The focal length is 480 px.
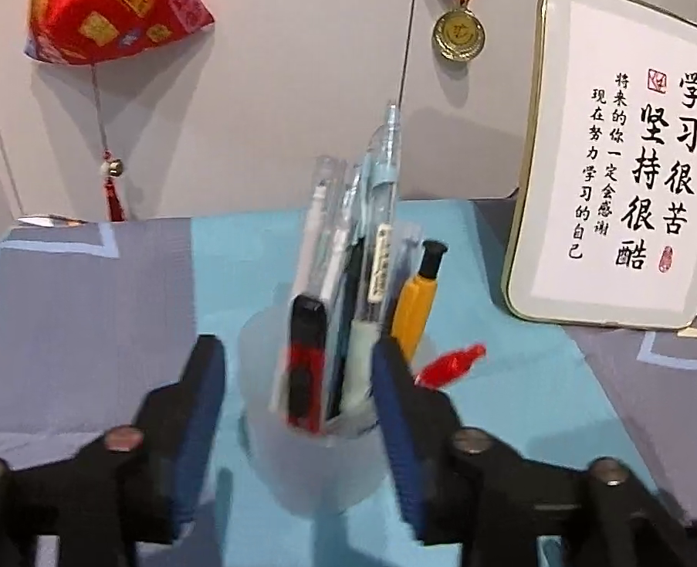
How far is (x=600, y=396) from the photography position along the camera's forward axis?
281mm

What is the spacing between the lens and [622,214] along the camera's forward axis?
297 millimetres

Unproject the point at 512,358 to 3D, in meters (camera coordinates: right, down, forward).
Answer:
(0.110, 0.051, 0.302)

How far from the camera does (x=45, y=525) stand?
0.06 meters

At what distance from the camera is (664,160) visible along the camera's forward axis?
11.16 inches

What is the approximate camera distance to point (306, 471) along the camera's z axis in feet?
0.57

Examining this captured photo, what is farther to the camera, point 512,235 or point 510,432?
point 512,235

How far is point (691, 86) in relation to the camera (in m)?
0.26

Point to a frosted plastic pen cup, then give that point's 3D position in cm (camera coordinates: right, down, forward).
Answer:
[313,452], at (-1.1, 6.0, 16.0)

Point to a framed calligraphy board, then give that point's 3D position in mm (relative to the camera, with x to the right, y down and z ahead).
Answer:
[622, 174], at (196, -71, 288)

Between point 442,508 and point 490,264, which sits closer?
point 442,508

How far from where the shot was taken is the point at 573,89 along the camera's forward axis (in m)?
0.27

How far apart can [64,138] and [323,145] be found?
13.05 inches

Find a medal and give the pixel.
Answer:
(458,35)

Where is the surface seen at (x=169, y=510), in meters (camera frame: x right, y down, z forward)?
(-0.028, 0.038, 0.067)

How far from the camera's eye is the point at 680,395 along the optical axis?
0.926 ft

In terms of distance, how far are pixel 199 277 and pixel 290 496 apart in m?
0.17

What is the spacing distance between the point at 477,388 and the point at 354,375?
13.6 cm

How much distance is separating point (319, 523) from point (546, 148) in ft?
0.86

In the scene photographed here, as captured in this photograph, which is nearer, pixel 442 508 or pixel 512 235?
pixel 442 508
